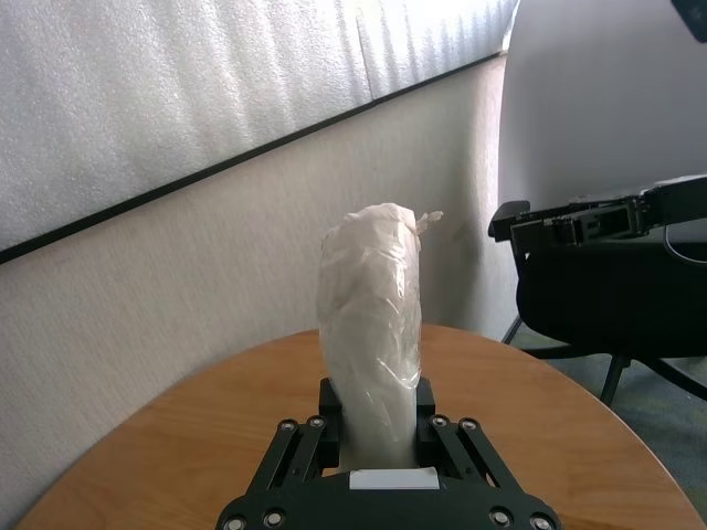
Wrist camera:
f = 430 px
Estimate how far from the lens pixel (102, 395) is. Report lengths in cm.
51.6
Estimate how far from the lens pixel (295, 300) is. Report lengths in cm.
75.5
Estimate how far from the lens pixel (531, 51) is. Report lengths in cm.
113.3
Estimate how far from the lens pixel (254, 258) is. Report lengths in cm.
67.5
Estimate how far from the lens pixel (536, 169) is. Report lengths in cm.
124.9
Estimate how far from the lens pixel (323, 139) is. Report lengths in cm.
76.3
